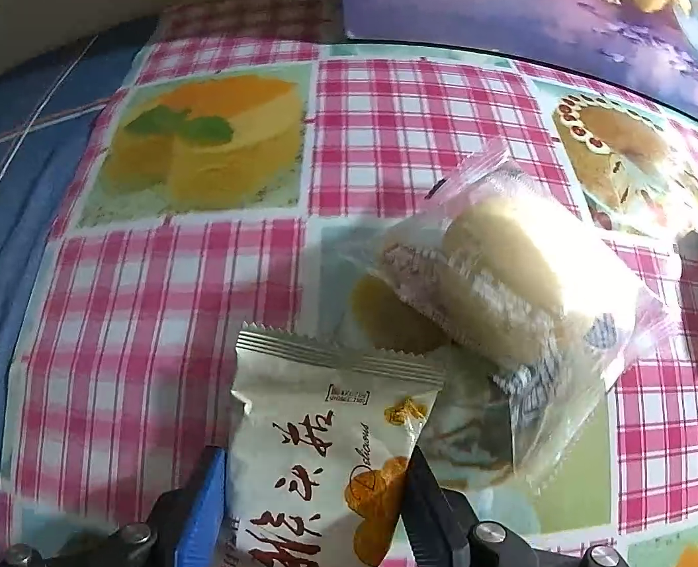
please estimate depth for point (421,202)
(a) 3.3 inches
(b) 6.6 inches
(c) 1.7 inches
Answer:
b
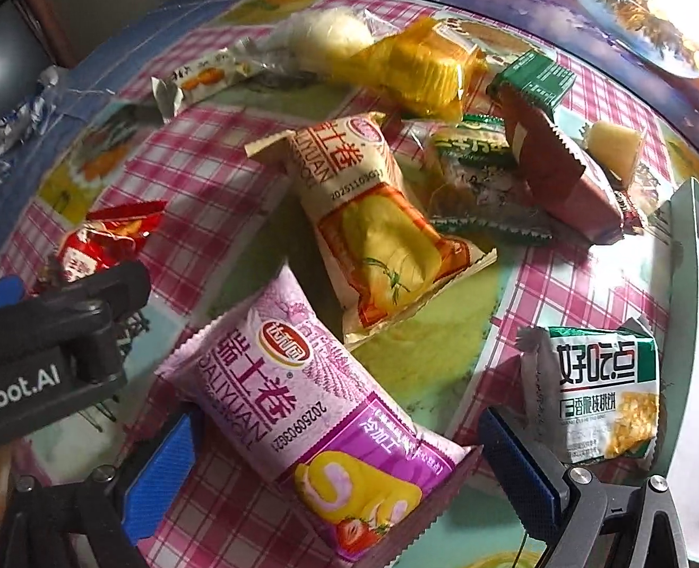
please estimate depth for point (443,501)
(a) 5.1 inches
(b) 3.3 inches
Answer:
b
